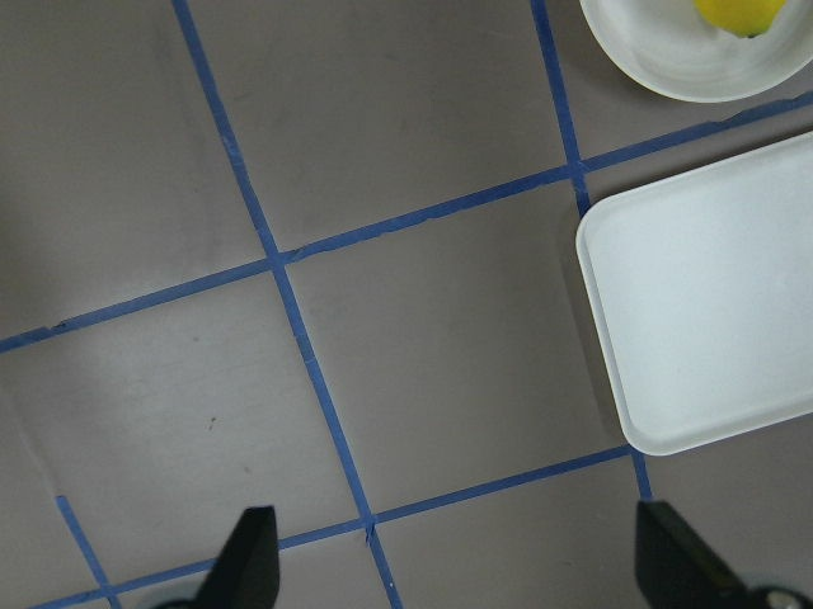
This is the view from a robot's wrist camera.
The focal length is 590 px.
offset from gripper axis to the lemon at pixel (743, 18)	7.9 in right, 8.4 in up
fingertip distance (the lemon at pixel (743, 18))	14.8 in
